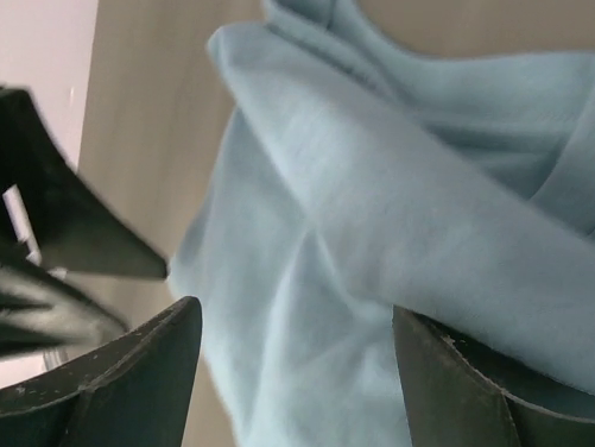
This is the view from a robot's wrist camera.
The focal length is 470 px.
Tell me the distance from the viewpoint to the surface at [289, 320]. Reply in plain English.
It's 18.7 centimeters away.

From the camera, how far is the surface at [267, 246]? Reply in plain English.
21.6 centimeters or so.

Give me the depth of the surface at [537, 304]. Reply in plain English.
About 10.6 centimeters from the camera.

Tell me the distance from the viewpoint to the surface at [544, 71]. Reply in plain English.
The depth is 14.6 centimeters.

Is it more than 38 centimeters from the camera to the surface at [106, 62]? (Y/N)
Y

